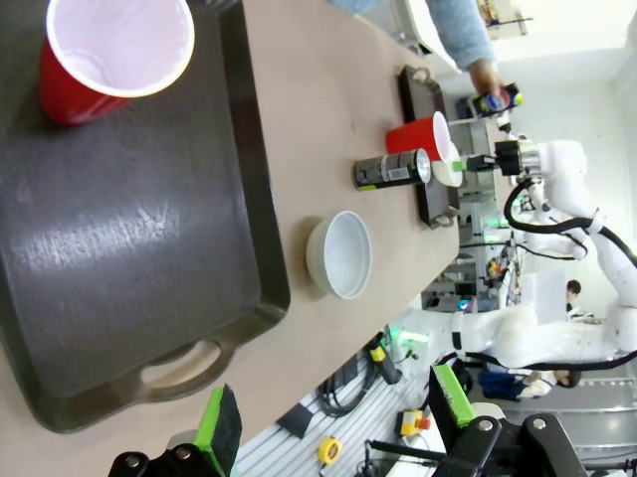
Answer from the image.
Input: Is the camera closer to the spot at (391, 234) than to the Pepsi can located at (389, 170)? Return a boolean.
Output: false
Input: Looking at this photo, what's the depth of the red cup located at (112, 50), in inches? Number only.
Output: 9
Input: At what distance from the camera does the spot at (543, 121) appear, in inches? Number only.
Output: 132
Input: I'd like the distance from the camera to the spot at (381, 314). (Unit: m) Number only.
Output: 0.62
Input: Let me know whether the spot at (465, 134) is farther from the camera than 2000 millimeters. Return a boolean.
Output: true
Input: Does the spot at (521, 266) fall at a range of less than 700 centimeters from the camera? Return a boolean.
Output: true
